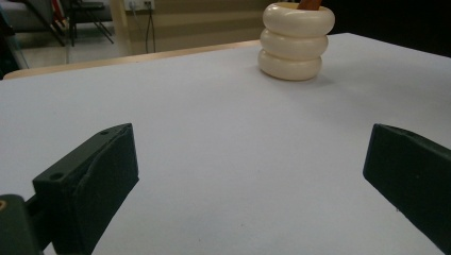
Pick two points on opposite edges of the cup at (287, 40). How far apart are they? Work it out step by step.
Real span ≈ 9.7 cm
Opposite edges: (261, 37), (326, 46)
Span in pixels = √((326 − 261)² + (46 − 37)²) = 66 px
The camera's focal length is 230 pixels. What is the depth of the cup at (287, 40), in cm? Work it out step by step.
Distance from the camera = focal length × real span / span in pixels = 230 × 9.7 / 66 = 33.8 cm
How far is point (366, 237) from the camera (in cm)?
15.3
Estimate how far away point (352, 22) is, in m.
1.015
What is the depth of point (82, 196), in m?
0.059
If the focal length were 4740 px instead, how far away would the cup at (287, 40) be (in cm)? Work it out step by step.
Distance from the camera = focal length × real span / span in pixels = 4740 × 9.7 / 66 = 696.6 cm
